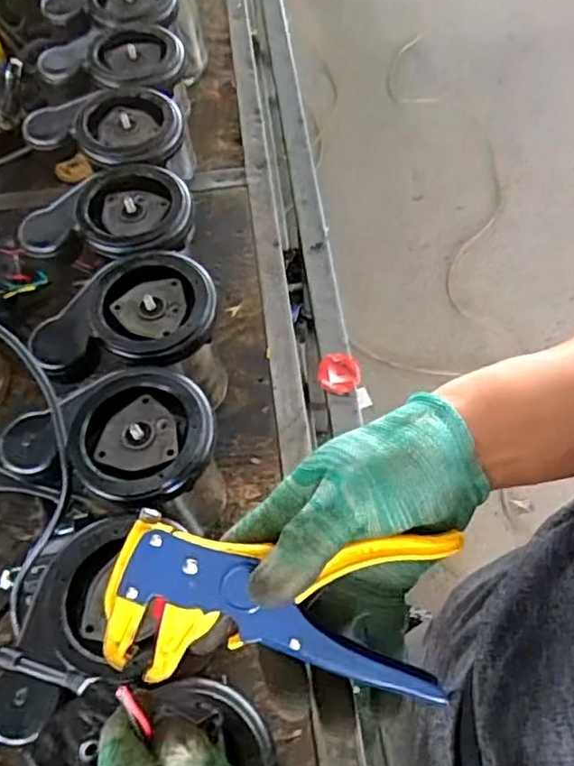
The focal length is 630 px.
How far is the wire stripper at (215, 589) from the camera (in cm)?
30.8
